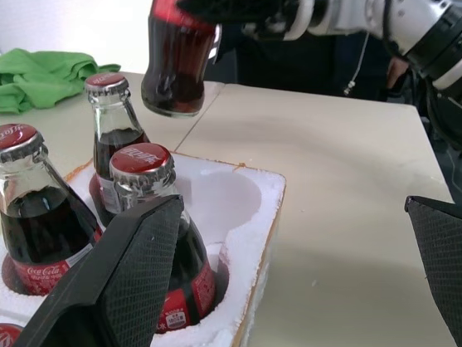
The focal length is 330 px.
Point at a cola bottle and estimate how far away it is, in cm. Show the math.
Position in the image: (181, 41)
Endpoints: (149, 44), (209, 50)
Span in pixels = sqrt((209 - 149)^2 + (50 - 44)^2) = 60 px
Physical span ≈ 4.9 cm
Distance from the camera = focal length * physical span / span in pixels = 330 * 4.9 / 60 = 27.0 cm
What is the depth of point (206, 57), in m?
0.28
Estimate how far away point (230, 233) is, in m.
0.23
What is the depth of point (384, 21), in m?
0.27
